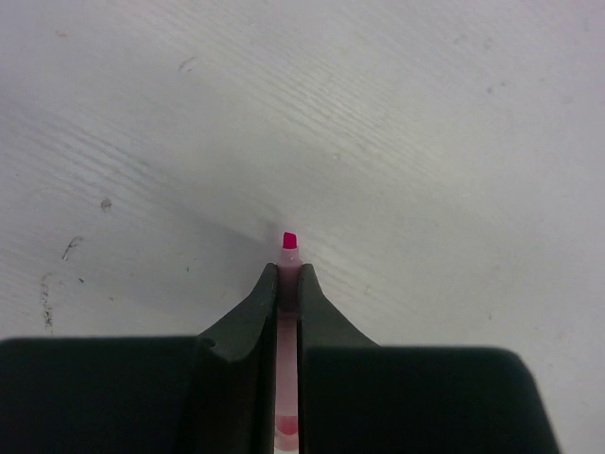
**Measure the straight-line distance from the pink marker at x=290, y=241 to the point at x=449, y=298. Measure in cm. Answer in a sentence.**
The vector from the pink marker at x=290, y=241 to the point at x=449, y=298 has a length of 8.8 centimeters.

**How far would I have to move to get from the point at x=17, y=297 to the point at x=309, y=301 in a straight line? Measure in cm. Answer in a sentence.**
Measured point to point, the point at x=17, y=297 and the point at x=309, y=301 are 12.4 centimeters apart.

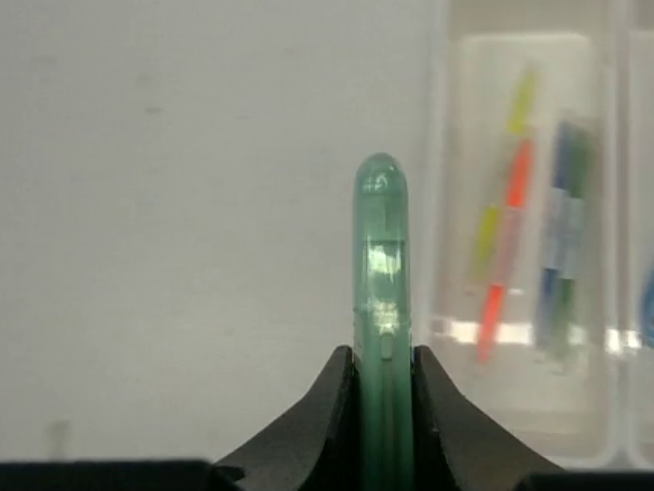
**Measure the straight-line distance from the green marker at x=381, y=252 to the point at x=595, y=354. Measure in cm. Answer in a sentence.**
The vector from the green marker at x=381, y=252 to the point at x=595, y=354 has a length of 24.0 centimeters.

**How far would I have to move to get from the point at x=35, y=69 to the point at x=636, y=64 in a straight line? Measure in cm. Answer in a sentence.**
Measured point to point, the point at x=35, y=69 and the point at x=636, y=64 are 43.2 centimeters apart.

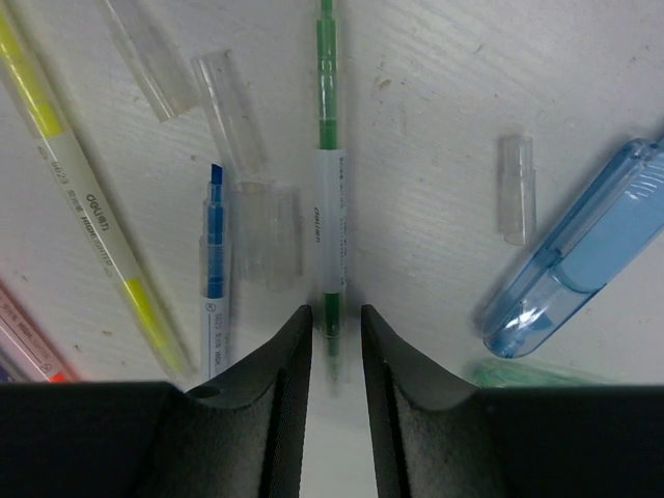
**Measure the straight-line distance from the point at x=590, y=154 to the green pen at x=329, y=208. Measure in cm. Answer in a sentence.**
The vector from the point at x=590, y=154 to the green pen at x=329, y=208 has a length of 8.2 centimeters.

**How far would I have to move to get from the point at x=195, y=104 to the point at x=289, y=87 in a straight line? Measure in cm. Answer in a sentence.**
Measured point to point, the point at x=195, y=104 and the point at x=289, y=87 are 2.7 centimeters apart.

